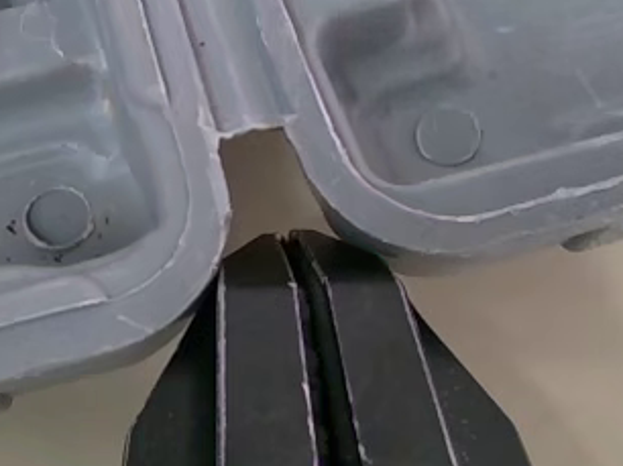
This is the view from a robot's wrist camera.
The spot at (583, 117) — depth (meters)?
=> About 0.106 m.
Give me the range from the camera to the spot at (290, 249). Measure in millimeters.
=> Looks like 87 mm.
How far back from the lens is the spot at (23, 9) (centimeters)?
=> Roughly 10.0 cm.
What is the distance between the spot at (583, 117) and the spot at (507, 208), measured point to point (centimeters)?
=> Around 2.8 cm.
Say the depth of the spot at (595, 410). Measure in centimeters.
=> The depth is 10.7 cm.
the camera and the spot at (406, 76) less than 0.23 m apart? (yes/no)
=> Yes
